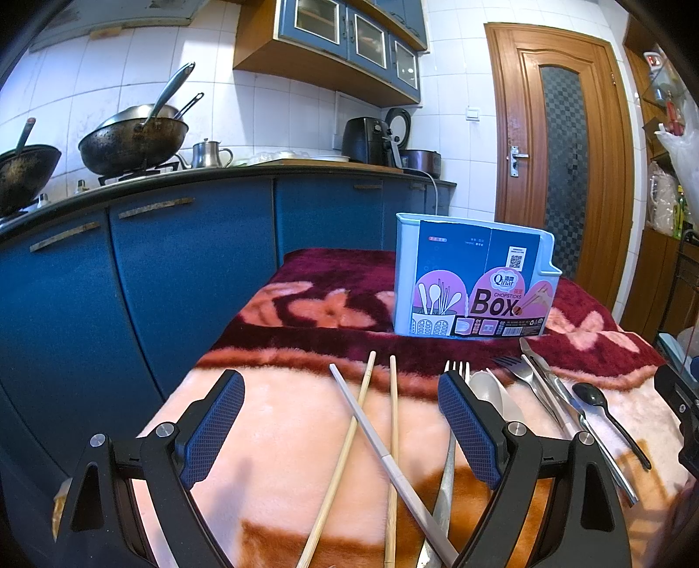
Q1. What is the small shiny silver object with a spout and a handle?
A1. It is a metal kettle or teapot.

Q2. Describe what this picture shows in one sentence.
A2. A gripper's two jaws are over a patterned fleece blanket with chopsticks, cutlery and a blue box on it, in a kitchen with blue cabinets and pans on the stove.

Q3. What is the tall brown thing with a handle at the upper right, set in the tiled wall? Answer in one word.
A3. Door

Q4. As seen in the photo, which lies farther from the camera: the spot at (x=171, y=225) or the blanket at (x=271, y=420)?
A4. spot at (x=171, y=225)

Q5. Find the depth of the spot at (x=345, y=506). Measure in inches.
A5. 4.3

